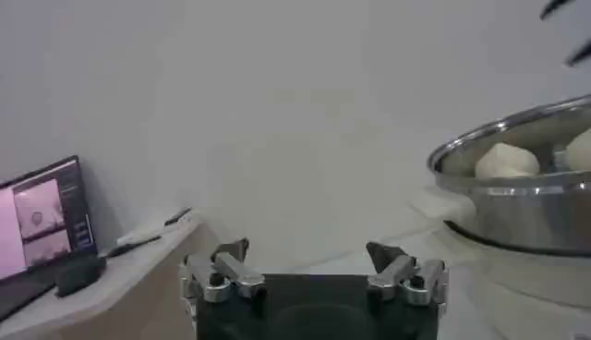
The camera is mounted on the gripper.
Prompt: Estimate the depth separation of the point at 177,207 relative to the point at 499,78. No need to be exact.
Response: 0.16 m

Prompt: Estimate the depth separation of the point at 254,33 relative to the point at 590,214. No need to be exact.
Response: 0.43 m

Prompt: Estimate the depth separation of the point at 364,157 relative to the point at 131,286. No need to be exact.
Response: 0.21 m

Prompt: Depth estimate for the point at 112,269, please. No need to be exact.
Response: 0.56 m

